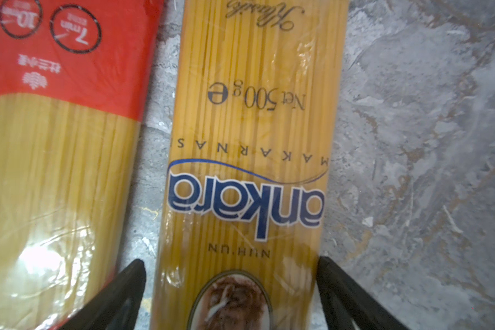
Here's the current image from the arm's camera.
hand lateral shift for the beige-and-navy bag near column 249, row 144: Right 11 millimetres
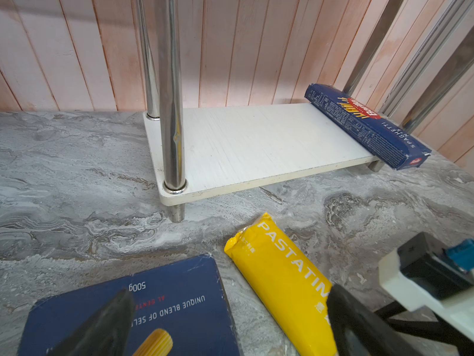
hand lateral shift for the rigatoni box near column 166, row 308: Left 49 millimetres
